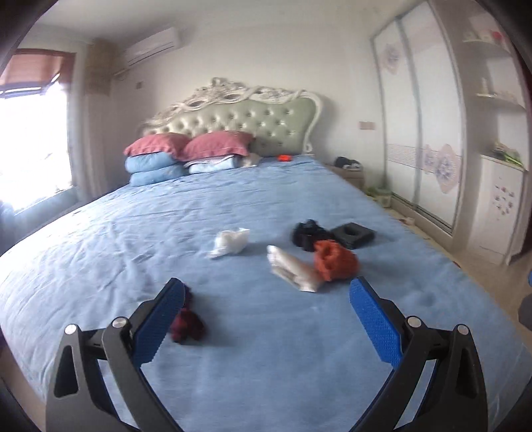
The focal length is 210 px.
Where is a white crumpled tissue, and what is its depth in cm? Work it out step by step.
Location: (230, 242)
Endpoints: (225, 230), (230, 254)
Apparent size = √((230 − 225)² + (254 − 230)²) = 25 px
Physical size ≈ 4.2 cm
Distance = focal length × physical size / apparent size = 210 × 4.2 / 25 = 35.3 cm
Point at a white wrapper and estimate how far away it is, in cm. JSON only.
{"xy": [293, 269], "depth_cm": 25.3}
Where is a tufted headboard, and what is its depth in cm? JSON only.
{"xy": [246, 123], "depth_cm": 188.8}
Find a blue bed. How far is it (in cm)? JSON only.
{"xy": [233, 206], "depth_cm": 63.5}
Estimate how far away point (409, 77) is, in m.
1.14
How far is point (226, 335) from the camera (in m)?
0.19
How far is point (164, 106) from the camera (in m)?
1.89
